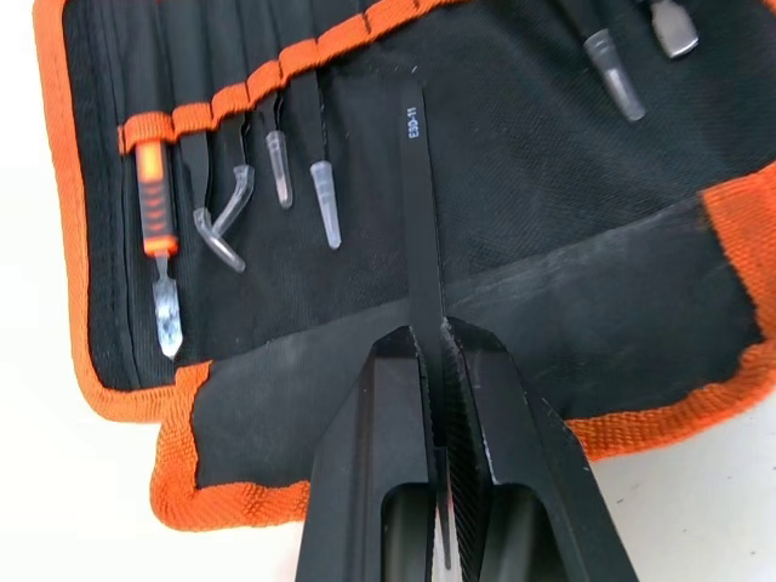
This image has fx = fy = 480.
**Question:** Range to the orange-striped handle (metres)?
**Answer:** It's about 0.15 m away.

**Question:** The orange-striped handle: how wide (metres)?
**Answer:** Something like 0.01 m.

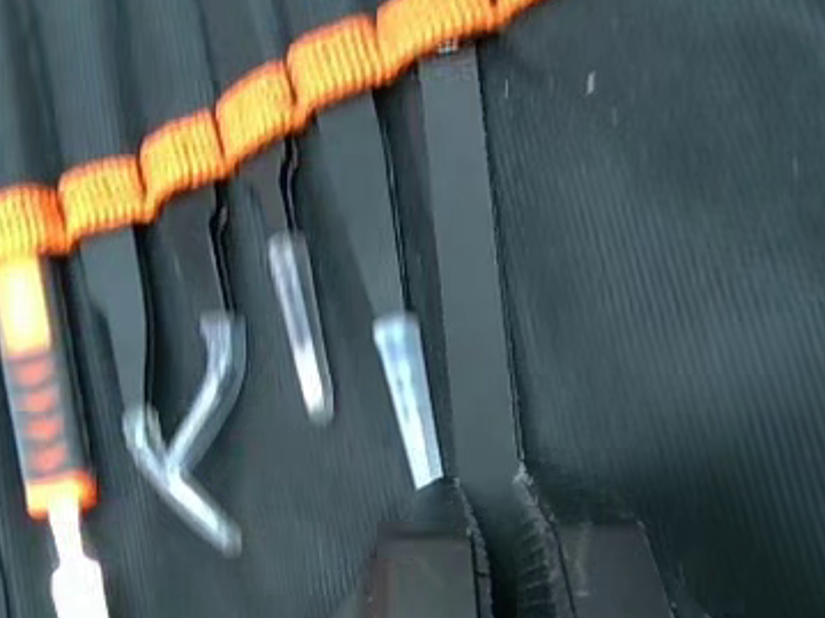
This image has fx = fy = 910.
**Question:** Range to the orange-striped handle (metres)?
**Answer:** It's about 0.13 m away.

